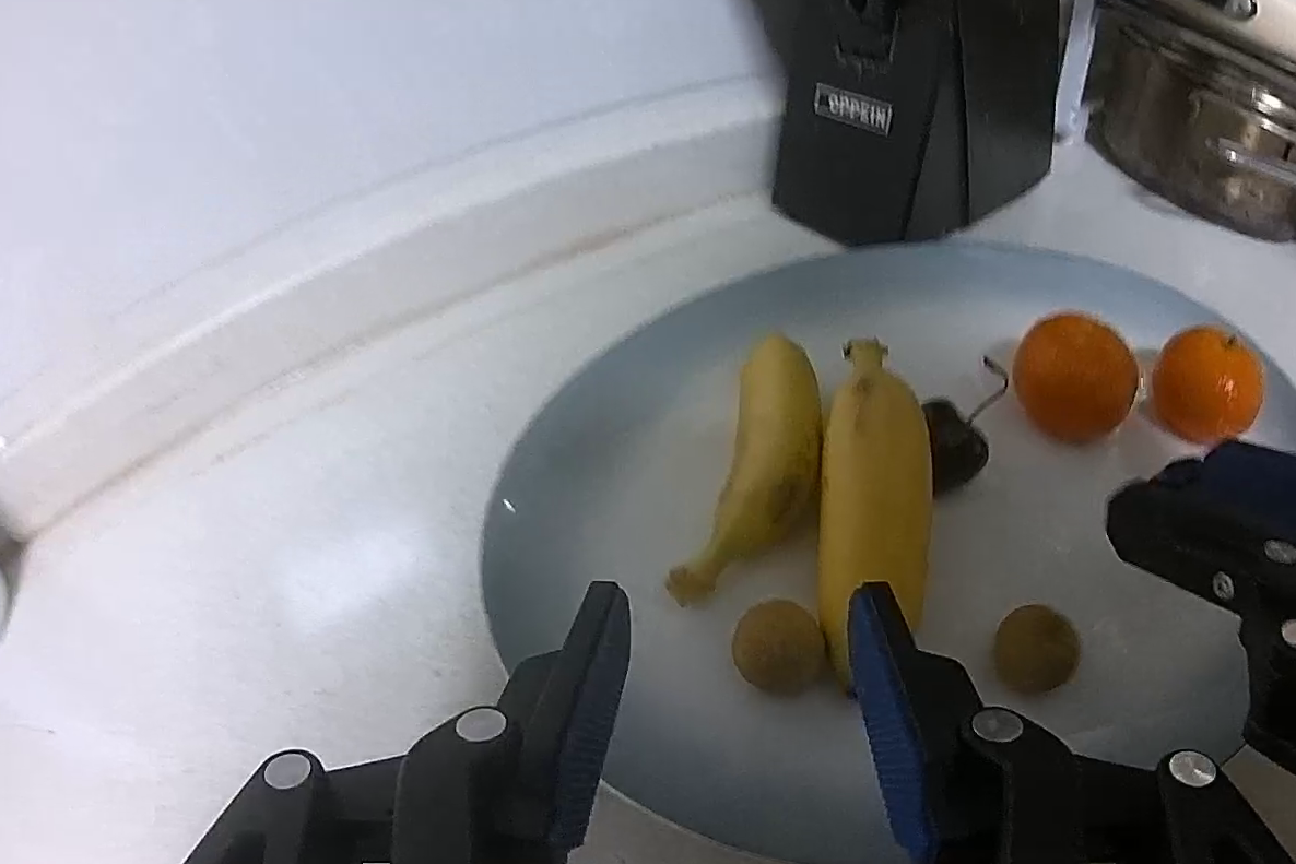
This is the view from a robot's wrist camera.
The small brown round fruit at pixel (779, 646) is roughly 2.2cm across.
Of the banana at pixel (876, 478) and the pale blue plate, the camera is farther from the pale blue plate.
